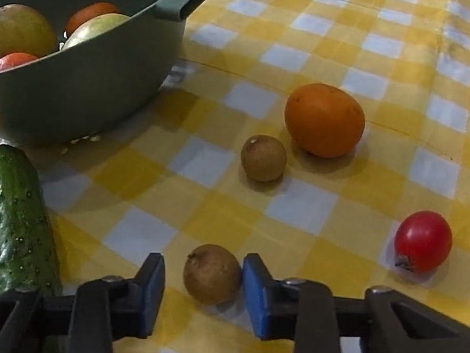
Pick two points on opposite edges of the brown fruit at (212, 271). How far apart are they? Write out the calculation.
Actual span ≈ 2.5 cm
Edge pixels: (212, 244), (212, 304)
Apparent span = 304 − 244 = 60 px
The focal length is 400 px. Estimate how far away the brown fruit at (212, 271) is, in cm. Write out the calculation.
Depth = focal length × actual span ÷ apparent span = 400 × 2.5 ÷ 60 = 16.7 cm
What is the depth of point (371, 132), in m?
0.22
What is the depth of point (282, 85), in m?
0.26
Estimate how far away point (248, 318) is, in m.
0.16
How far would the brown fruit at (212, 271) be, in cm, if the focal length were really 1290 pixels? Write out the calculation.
Depth = focal length × actual span ÷ apparent span = 1290 × 2.5 ÷ 60 = 53.8 cm
